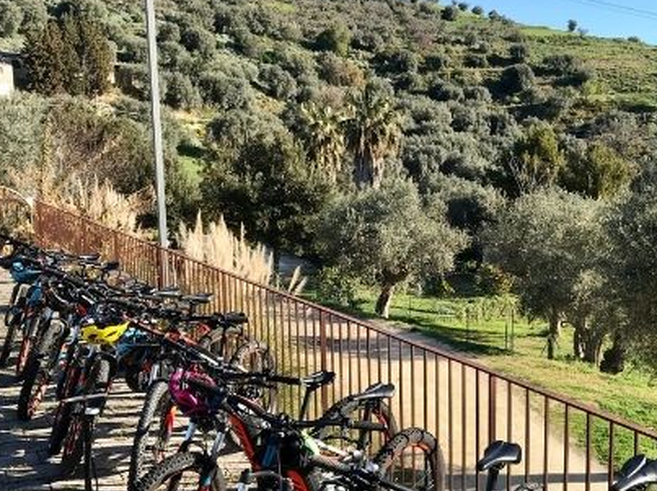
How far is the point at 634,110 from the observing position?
199 ft

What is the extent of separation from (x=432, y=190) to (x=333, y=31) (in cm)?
3470

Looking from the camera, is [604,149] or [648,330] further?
[604,149]

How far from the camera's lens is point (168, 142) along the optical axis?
39.2 m

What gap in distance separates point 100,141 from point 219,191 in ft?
15.3

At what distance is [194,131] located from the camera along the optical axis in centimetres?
4675

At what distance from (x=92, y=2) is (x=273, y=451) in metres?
61.1

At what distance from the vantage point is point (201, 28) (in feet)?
203

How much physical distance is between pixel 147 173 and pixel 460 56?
50252 mm

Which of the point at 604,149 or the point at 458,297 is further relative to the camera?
the point at 604,149

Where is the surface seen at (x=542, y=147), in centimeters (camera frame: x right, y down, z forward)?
(1087, -498, 4269)

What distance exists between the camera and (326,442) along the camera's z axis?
14.3ft

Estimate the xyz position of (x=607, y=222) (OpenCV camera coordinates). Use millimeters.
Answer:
(4722, -395, 14051)

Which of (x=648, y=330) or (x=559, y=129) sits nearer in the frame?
(x=648, y=330)

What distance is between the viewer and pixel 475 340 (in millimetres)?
23849

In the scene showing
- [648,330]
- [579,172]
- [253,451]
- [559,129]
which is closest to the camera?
[253,451]

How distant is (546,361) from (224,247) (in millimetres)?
11872

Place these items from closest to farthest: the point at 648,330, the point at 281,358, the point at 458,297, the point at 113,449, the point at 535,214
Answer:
1. the point at 113,449
2. the point at 281,358
3. the point at 648,330
4. the point at 535,214
5. the point at 458,297

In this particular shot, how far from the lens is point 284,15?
79.0m

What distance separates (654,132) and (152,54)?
46.9m

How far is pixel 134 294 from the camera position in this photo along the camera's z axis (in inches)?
264

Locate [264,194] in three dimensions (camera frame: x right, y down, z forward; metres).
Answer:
(-2.39, -1.90, 32.67)

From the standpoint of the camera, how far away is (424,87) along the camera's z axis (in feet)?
215
